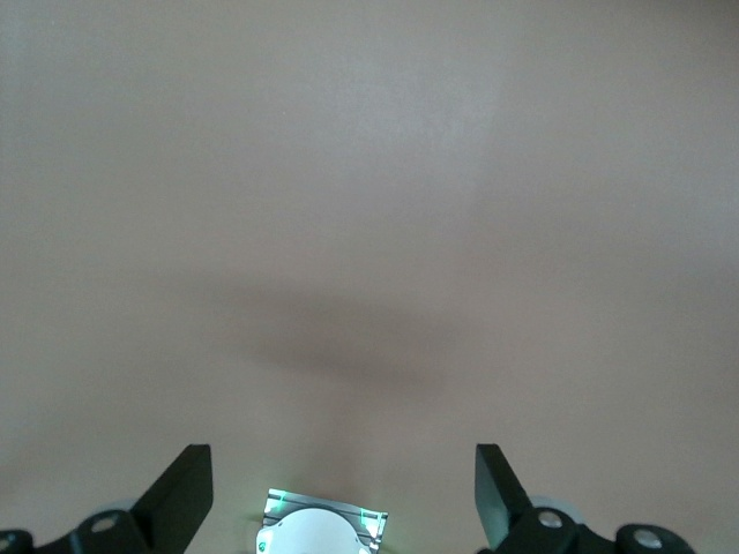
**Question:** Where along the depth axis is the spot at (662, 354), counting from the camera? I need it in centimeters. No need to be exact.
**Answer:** The camera is separated from the spot at (662, 354) by 65 cm.

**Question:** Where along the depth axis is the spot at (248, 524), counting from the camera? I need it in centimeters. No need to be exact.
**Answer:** The camera is separated from the spot at (248, 524) by 72 cm.

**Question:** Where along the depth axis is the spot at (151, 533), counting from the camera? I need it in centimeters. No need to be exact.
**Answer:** The camera is separated from the spot at (151, 533) by 11 cm.

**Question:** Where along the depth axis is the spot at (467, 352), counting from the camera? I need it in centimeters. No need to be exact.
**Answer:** The camera is separated from the spot at (467, 352) by 65 cm.

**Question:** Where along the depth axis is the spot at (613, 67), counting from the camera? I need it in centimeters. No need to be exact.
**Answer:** The camera is separated from the spot at (613, 67) by 57 cm.

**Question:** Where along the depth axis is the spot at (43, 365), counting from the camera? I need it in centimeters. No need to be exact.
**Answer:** The camera is separated from the spot at (43, 365) by 66 cm.

